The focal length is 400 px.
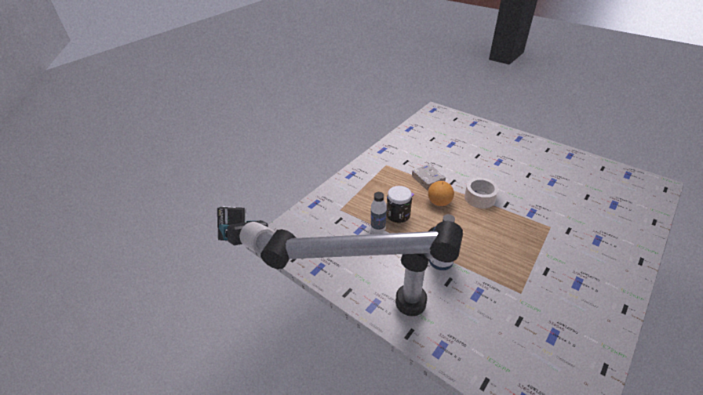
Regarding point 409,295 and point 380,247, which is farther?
point 409,295

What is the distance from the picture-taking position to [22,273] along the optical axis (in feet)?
6.752

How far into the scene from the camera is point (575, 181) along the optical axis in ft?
4.480

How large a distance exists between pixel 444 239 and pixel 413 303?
0.253 m

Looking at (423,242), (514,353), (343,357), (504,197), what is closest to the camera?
(423,242)

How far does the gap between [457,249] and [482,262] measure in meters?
0.359

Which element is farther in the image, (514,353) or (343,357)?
(343,357)

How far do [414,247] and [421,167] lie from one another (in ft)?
2.061

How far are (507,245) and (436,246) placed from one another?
1.470 feet

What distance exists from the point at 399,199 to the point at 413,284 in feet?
1.040

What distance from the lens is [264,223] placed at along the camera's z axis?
3.278 ft

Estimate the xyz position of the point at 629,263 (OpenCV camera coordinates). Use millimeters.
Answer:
(765, 182, 1096)

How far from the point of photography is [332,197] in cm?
133.5

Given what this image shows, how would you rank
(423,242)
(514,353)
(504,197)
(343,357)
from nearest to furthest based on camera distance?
1. (423,242)
2. (514,353)
3. (504,197)
4. (343,357)

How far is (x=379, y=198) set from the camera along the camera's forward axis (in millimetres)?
1126

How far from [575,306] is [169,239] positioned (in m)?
1.989

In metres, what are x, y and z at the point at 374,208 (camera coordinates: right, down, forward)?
(0.067, 0.031, 1.148)

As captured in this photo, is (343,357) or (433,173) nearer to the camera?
(433,173)

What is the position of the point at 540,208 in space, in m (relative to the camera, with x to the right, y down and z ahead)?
(0.601, 0.036, 1.269)

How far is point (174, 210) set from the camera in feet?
7.849

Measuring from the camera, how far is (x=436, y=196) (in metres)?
1.245

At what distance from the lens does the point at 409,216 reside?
1.242 meters

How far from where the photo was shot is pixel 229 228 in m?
0.960
